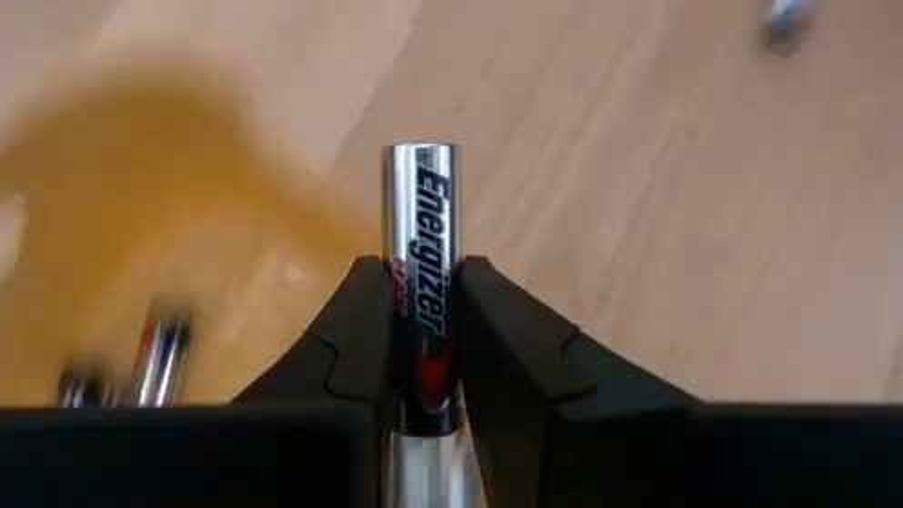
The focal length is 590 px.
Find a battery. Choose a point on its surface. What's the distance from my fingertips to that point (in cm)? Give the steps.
Where the fingertips would meet: at (423, 291), depth ≈ 11.0 cm
Battery: at (423, 199), depth ≈ 9.7 cm
Forward = object depth − fingertip depth = 9.7 − 11.0 = -1.3 cm
Right of the fingertips ≈ -0.1 cm
Down from the fingertips ≈ -1.7 cm
Straight-line distance = √(forward² + right² + down²) = √((-1.3)² + (-0.1)² + (-1.7)²) = 2.1 cm
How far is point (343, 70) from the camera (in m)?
0.214
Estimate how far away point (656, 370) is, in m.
0.196
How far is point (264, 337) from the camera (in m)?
0.190
